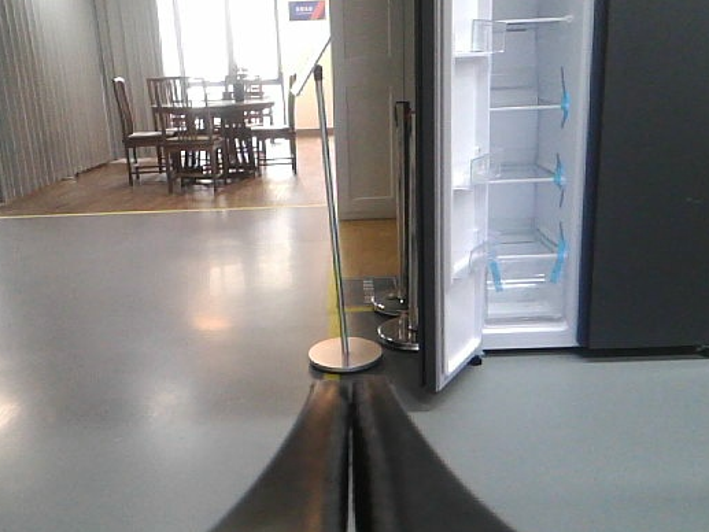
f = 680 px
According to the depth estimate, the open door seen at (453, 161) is 1.87 m from the camera.
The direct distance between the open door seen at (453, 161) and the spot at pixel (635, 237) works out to 0.72 m.
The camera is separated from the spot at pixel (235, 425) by 1.95 m.
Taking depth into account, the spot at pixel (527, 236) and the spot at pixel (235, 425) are 1.37 m apart.
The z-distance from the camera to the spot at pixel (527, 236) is 2.67 m.
